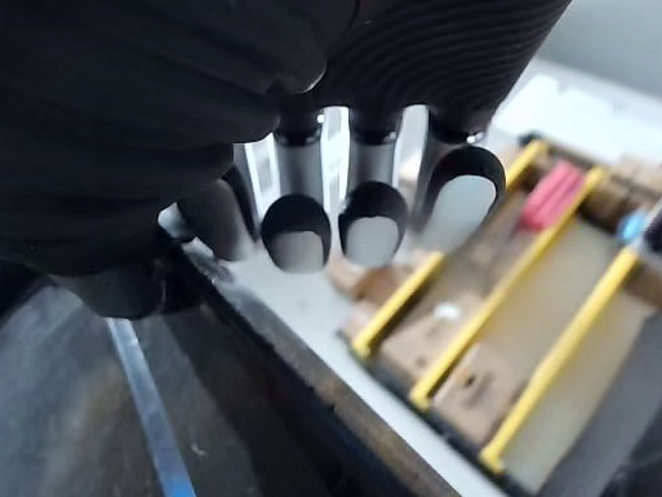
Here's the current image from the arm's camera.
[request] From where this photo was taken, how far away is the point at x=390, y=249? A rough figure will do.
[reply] Along the camera's viewing axis, the point at x=390, y=249 is 12 centimetres out.
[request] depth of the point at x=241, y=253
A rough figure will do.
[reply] The distance between the lens and the point at x=241, y=253 is 12 centimetres.
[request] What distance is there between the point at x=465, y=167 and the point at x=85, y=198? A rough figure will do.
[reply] The point at x=465, y=167 and the point at x=85, y=198 are 8 centimetres apart.
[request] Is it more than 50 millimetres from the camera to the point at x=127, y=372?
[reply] yes
